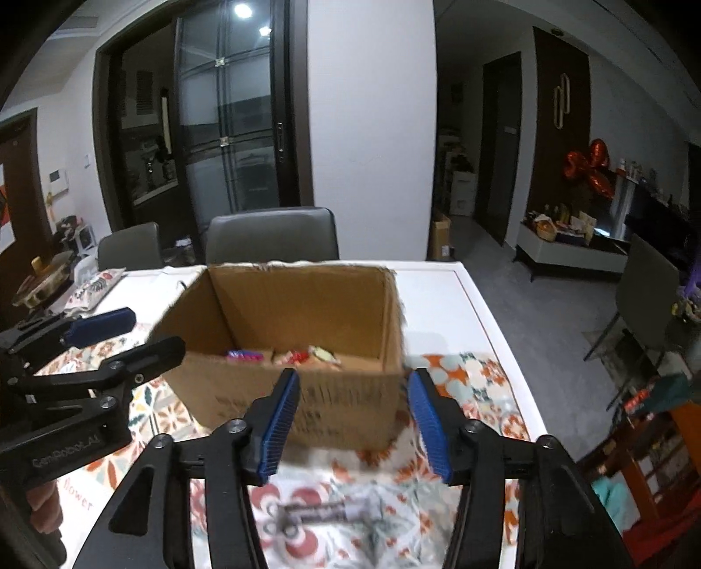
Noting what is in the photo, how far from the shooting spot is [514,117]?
181.2cm

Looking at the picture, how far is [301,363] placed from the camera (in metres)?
0.347

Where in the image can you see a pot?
(40, 280)

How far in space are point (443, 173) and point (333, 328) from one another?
351.4cm

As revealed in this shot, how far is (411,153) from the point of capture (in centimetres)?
113.6

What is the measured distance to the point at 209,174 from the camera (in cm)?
128.4

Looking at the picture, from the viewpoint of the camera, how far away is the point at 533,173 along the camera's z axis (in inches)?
68.15

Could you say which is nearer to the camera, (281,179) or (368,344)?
(368,344)

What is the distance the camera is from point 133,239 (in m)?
0.708

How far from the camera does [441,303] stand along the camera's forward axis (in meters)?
0.493

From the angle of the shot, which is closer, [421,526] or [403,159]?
[421,526]

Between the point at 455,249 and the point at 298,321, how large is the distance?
7.698 feet

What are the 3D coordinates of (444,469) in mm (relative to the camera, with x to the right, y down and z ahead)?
(28, 51, 68)

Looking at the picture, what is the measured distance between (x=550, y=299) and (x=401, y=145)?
161.1 centimetres

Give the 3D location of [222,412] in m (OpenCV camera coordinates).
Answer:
(-0.136, 0.114, 0.237)

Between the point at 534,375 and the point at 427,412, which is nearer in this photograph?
the point at 427,412

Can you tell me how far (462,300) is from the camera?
49.8cm

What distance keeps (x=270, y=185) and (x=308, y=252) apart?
925 millimetres
